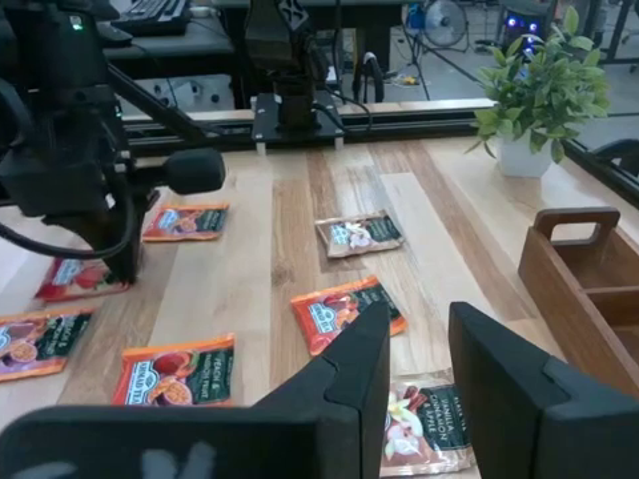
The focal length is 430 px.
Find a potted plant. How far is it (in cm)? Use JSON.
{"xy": [543, 85], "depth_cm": 45.1}
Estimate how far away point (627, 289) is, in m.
0.297
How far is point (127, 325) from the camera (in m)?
0.328
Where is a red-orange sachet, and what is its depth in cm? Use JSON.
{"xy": [328, 308], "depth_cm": 34.1}
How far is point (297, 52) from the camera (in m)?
0.535
